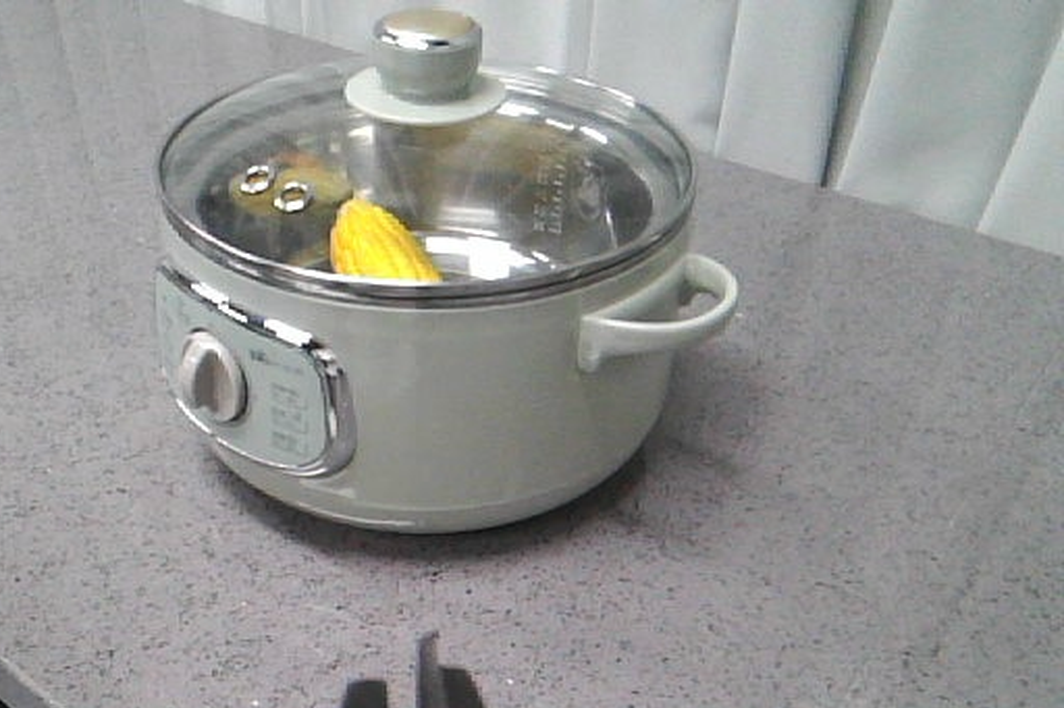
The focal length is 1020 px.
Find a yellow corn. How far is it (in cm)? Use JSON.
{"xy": [383, 243], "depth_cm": 49.5}
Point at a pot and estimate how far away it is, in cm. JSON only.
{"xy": [420, 397], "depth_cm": 39.5}
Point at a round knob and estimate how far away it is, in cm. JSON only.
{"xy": [424, 50], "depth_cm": 41.2}
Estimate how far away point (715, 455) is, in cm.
51.7
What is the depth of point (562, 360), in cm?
39.8
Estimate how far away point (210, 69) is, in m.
0.934
